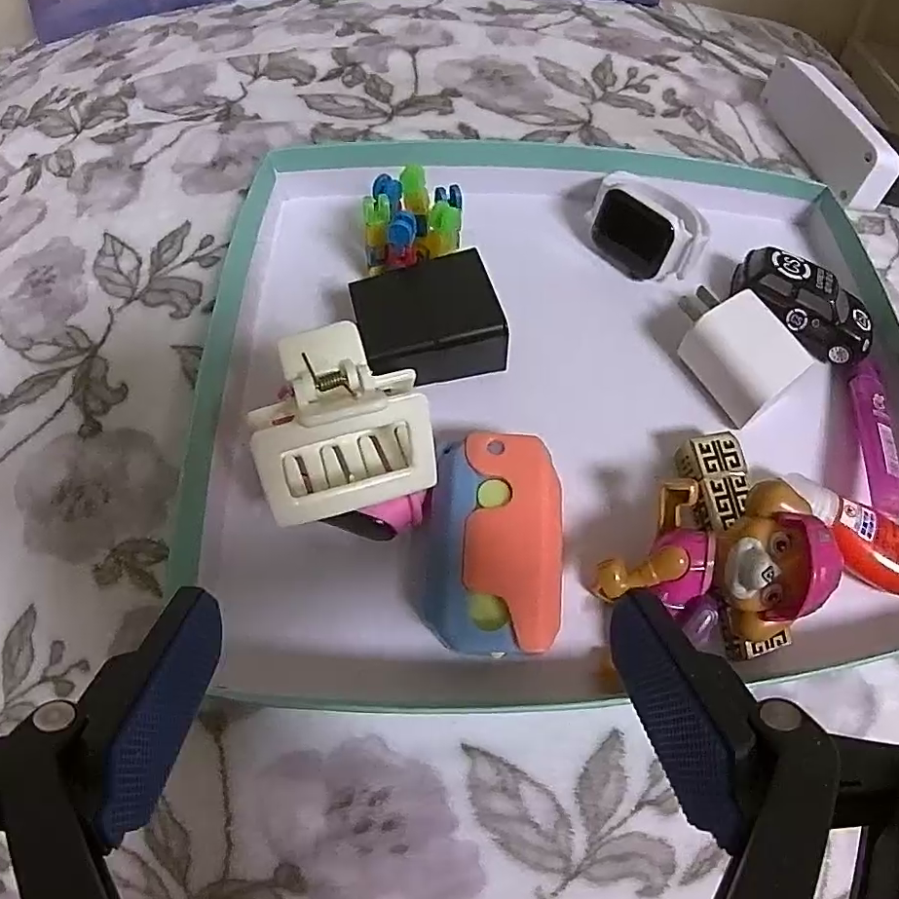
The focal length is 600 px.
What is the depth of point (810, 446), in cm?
20.8
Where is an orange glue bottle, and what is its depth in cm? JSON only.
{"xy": [877, 547], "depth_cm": 16.8}
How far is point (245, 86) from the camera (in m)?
0.33
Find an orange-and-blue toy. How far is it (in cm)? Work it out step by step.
Pixel: (492, 560)
Endpoints: (489, 656), (496, 433)
Span in pixels = sqrt((496 - 489)^2 + (656 - 433)^2) = 223 px
True span: about 7.0 cm
Depth = focal length * true span / span in pixels = 600 * 7.0 / 223 = 18.8 cm
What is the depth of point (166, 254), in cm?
26.6
